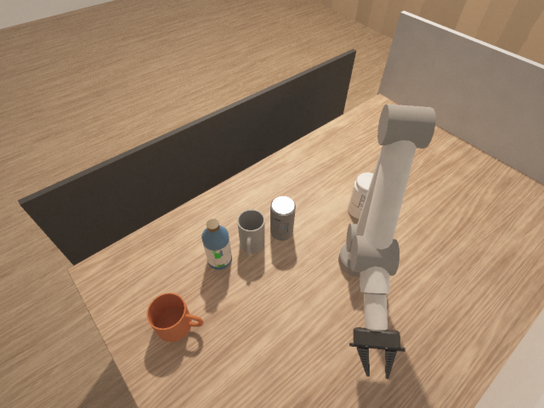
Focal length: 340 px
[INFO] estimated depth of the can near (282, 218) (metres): 0.87
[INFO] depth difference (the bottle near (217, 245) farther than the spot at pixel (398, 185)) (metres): 0.22
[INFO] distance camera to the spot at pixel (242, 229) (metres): 0.86
